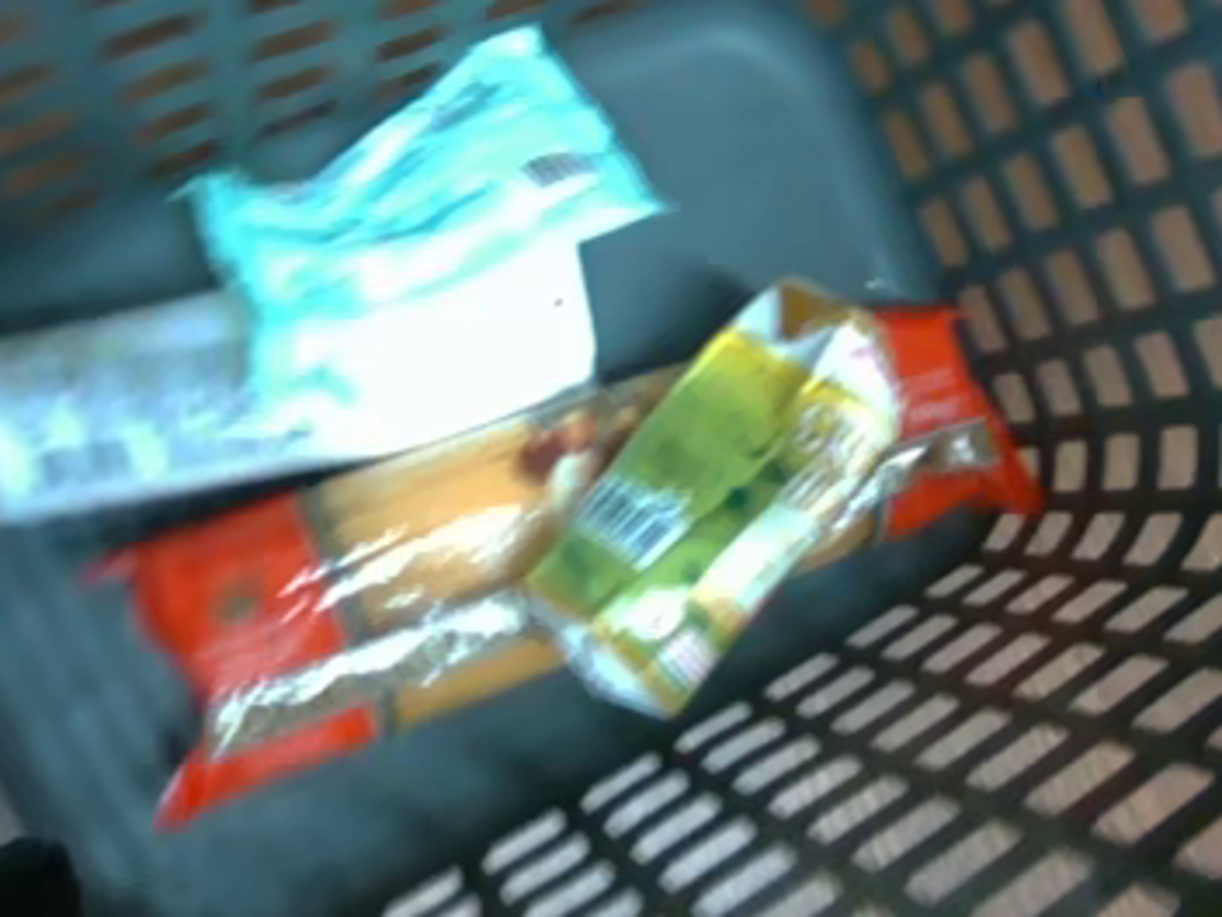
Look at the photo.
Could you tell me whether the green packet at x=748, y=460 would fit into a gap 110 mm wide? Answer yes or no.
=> Yes.
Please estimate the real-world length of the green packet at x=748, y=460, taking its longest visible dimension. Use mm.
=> 137 mm.
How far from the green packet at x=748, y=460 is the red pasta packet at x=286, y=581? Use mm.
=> 139 mm.
